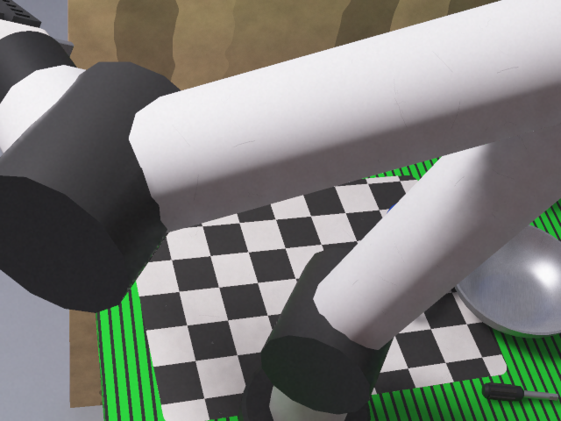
Depth of the screwdriver at pixel (513, 393) from the viewer? I need it in cm.
95.6

Is the point at (384, 260) nearer to the point the photo was taken from than the point at (279, 207)? (yes/no)
Yes

the depth at the bowl at pixel (518, 286)? I need it in cm.
107.2

Depth of the point at (509, 313) from the viewer? I need it in cm.
104.2

